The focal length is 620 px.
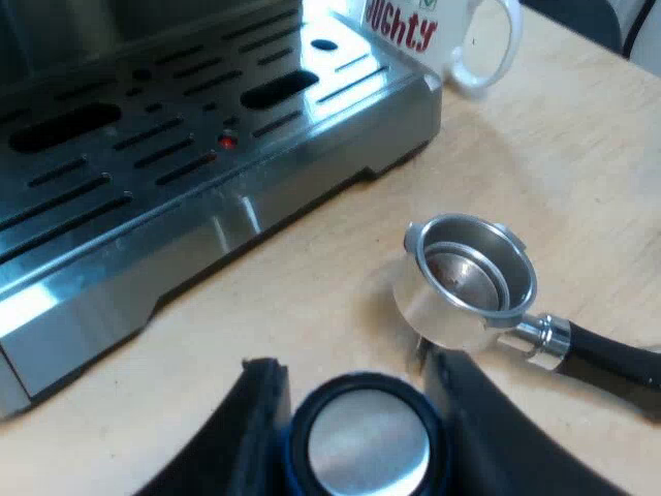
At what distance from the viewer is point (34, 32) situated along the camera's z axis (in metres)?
0.310

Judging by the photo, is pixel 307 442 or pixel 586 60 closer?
pixel 307 442

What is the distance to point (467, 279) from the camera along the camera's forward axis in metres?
0.302

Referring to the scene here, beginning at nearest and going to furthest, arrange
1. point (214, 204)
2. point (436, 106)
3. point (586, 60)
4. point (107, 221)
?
1. point (107, 221)
2. point (214, 204)
3. point (436, 106)
4. point (586, 60)

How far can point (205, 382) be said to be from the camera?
0.958 feet

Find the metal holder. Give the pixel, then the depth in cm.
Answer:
(467, 279), 30.2 cm

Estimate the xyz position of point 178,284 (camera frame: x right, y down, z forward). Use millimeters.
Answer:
(-75, 10, 292)

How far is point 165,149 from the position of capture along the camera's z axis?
0.308 metres

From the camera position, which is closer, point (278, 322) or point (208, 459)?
point (208, 459)

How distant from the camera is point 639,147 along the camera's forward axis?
0.490 metres

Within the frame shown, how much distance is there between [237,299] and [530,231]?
0.196 meters

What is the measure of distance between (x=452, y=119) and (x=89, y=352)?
31.5 cm

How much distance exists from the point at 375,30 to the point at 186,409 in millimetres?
314

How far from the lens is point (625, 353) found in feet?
1.007

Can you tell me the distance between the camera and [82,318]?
25.6 centimetres

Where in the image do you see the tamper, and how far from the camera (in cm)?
(364, 442), 9.4 cm

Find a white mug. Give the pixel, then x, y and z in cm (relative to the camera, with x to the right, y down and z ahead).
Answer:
[454, 36], at (8.4, -16.5, 46.0)

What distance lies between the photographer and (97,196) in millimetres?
279

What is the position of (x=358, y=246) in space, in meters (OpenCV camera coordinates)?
(0.012, -0.010, 0.367)

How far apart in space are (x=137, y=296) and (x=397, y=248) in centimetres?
15.8
